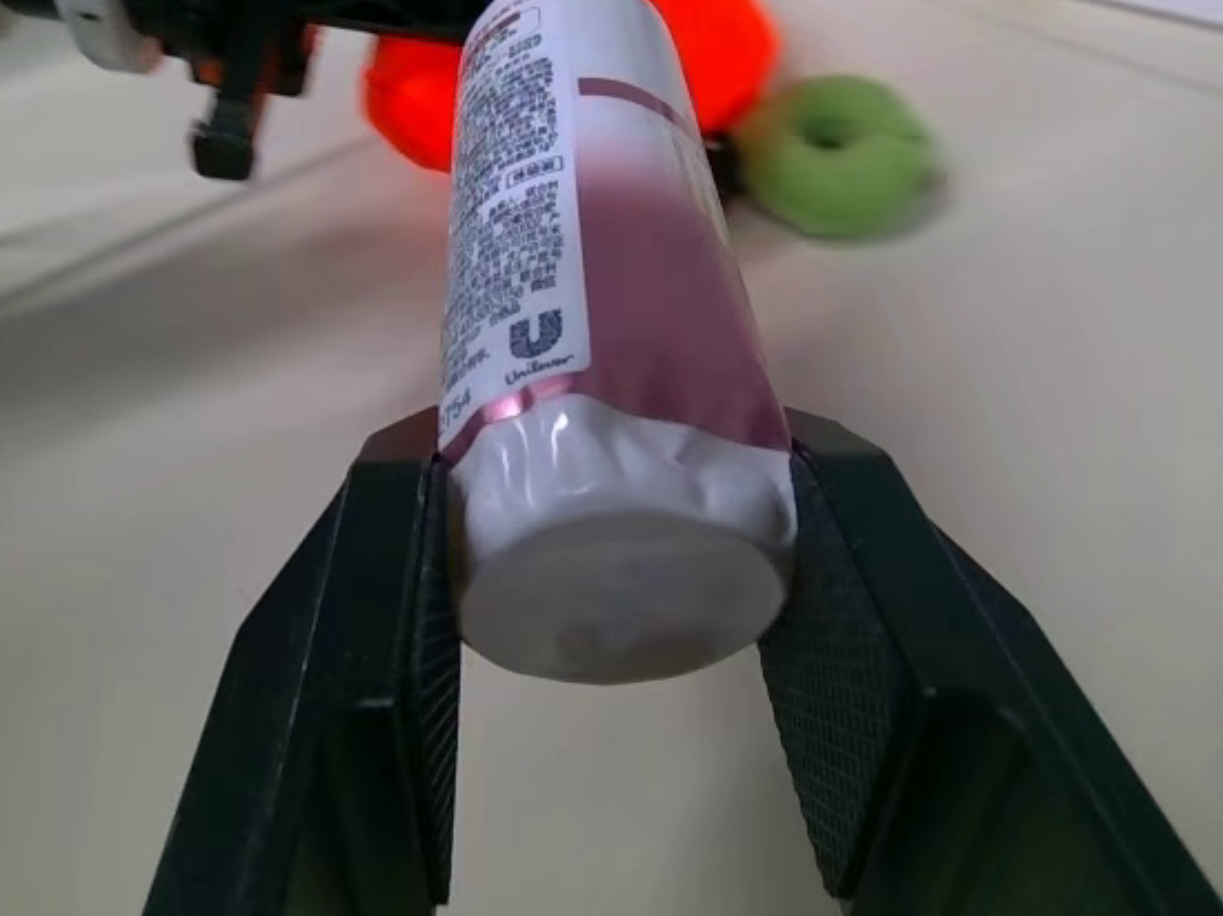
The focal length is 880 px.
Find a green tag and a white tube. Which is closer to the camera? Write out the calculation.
Green tag: pixel (837, 154), depth ≈ 24.2 cm
White tube: pixel (599, 332), depth ≈ 7.7 cm
Compare the depths: 7.7 < 24.2
Answer: white tube
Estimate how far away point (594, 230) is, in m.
0.086
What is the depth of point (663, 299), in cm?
8.1
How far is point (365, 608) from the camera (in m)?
0.063
